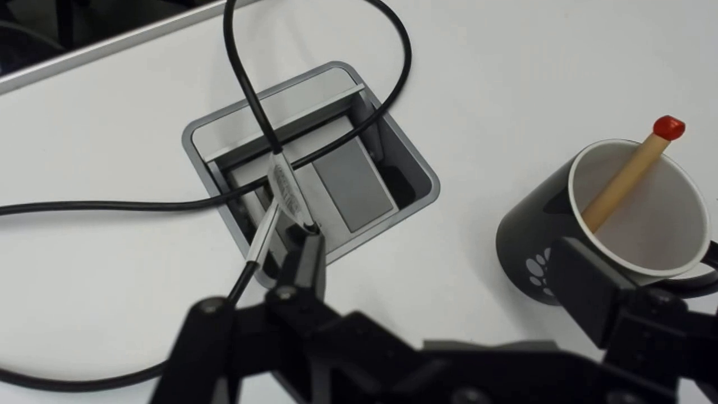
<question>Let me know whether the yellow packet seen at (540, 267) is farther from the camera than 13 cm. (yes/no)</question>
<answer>Not in view</answer>
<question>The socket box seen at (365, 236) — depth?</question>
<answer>31.9 cm</answer>
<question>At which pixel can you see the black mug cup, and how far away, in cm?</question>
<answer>(527, 236), 28.2 cm</answer>
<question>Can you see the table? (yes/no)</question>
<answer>Yes</answer>
